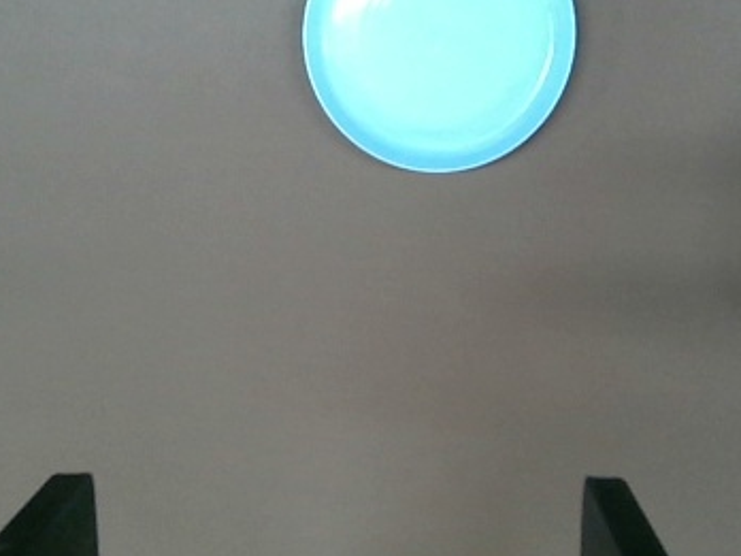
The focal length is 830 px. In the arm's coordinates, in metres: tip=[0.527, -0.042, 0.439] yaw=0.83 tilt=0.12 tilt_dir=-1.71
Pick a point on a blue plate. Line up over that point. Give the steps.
Blue plate: at (441, 35)
Where the gripper would land: (434, 202)
Error right in the image ~ 0.006 m
Error up in the image ~ 0.119 m
Image right, in the arm's axes = (cos(yaw), sin(yaw)) = (cos(0.83), sin(0.83)) = (0.675, 0.738)
Image up, in the arm's axes = (-sin(yaw), cos(yaw)) = (-0.738, 0.675)
Move = error right * image right + error up * image up = 0.006 * (0.675, 0.738) + 0.119 * (-0.738, 0.675) = (-0.084, 0.085) m
Goal = tip + move = (0.527, -0.042) + (-0.084, 0.085) = (0.443, 0.043) m
Length of the move = sqrt((-0.084)**2 + 0.085**2) = 0.120 m
Already lined up (within 0.02 m)? 0.120 >= 0.02, so no
